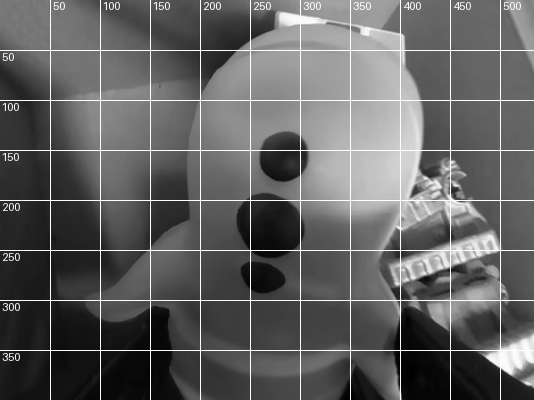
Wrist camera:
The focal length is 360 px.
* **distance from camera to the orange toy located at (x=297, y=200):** 8 cm
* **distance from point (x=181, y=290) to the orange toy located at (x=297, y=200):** 4 cm
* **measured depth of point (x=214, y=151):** 9 cm
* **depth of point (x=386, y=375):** 10 cm
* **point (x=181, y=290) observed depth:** 10 cm
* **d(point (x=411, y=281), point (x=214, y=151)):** 8 cm
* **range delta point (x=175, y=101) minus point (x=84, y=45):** 4 cm
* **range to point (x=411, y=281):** 12 cm
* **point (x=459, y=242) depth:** 12 cm
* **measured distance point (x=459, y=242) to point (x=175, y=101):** 15 cm
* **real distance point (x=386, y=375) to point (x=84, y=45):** 17 cm
